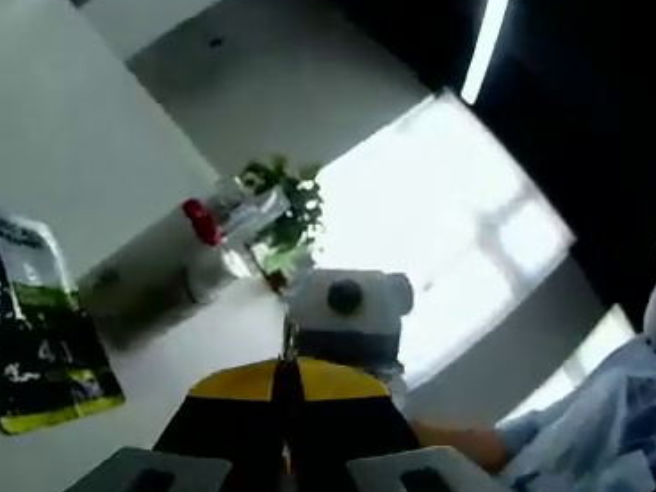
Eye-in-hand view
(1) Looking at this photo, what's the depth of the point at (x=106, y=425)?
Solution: 0.20 m.
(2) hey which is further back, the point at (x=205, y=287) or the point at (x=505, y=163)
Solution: The point at (x=505, y=163).
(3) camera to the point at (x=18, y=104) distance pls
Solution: 0.28 m.
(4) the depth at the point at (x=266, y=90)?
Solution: 3.02 m.
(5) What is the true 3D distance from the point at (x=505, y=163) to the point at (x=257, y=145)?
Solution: 2.06 m.
